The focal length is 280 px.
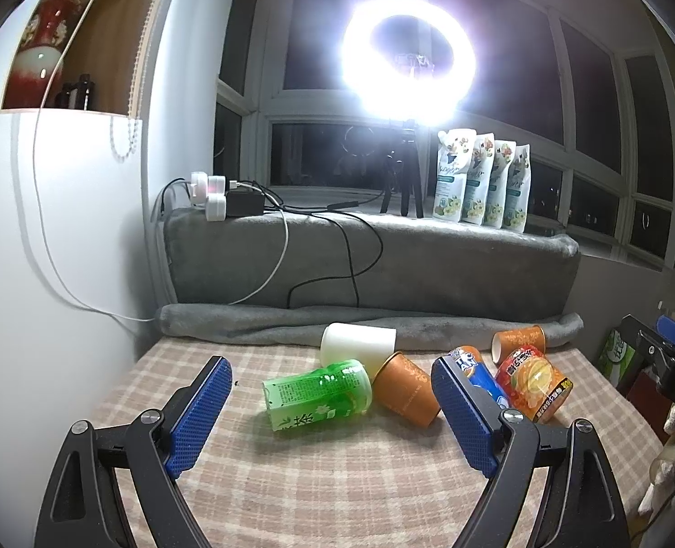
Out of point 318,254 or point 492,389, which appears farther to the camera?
point 318,254

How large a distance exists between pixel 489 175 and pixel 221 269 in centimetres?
59.7

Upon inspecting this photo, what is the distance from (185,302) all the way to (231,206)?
208 millimetres

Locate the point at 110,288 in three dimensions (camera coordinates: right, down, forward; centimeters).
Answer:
(-36.5, 2.0, 34.1)

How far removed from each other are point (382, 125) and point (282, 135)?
1.425 ft

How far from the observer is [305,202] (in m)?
1.137

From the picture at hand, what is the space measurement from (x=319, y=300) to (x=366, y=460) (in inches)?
10.89

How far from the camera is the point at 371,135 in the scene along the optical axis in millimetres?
1097

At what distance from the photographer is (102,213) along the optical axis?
30.9 cm

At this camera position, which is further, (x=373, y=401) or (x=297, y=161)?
(x=297, y=161)

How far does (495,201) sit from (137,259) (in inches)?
30.69

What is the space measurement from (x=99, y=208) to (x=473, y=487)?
0.601 metres

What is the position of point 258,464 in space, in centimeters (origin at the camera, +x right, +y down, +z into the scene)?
(-8.0, 19.4, 22.7)

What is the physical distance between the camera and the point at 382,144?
1.114m

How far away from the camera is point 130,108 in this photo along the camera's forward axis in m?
0.315

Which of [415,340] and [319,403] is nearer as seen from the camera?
[319,403]

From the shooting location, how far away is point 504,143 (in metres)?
0.540

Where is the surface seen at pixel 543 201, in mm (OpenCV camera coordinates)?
(1103, -396, 1164)

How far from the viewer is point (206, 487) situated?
18.7cm

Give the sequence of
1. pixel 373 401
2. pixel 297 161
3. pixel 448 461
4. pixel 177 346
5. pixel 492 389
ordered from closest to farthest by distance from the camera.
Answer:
1. pixel 448 461
2. pixel 492 389
3. pixel 373 401
4. pixel 177 346
5. pixel 297 161

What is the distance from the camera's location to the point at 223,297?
1.544 ft

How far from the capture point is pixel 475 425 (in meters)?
0.069

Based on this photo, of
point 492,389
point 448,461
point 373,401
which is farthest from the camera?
point 373,401
